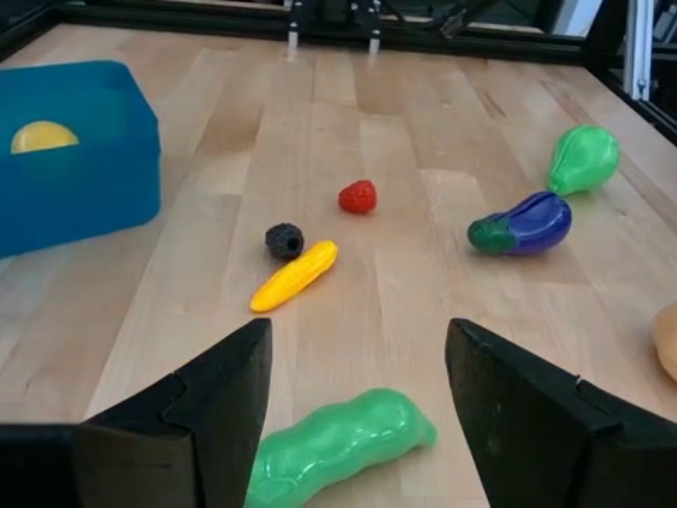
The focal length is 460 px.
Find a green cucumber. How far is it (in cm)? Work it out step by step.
Pixel: (340, 442)
Edge pixels: (313, 410), (345, 479)
Span in pixels = sqrt((345 - 313)**2 + (479 - 410)**2) = 76 px
Physical span ~ 2.9 cm
Depth = focal length * physical span / span in pixels = 460 * 2.9 / 76 = 17.6 cm
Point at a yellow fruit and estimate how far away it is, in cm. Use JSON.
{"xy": [44, 137], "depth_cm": 30.0}
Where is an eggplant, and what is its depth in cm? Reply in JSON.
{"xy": [521, 226], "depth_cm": 28.9}
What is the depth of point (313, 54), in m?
0.57
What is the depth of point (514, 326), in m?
0.26
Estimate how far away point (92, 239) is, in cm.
28.7
